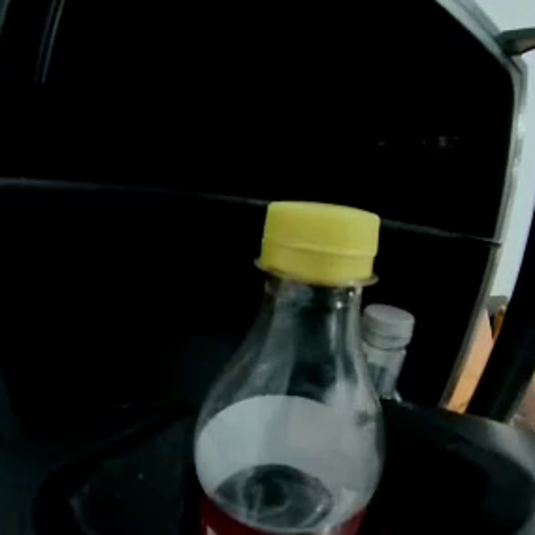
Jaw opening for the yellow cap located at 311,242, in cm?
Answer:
About 1.8 cm.
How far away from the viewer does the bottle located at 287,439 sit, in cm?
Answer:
About 6.2 cm.
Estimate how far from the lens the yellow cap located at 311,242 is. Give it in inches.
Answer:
About 2.4 in.
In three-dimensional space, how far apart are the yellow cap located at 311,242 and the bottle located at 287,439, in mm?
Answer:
About 47 mm.
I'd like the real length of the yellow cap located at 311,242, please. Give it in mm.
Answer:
About 27 mm.
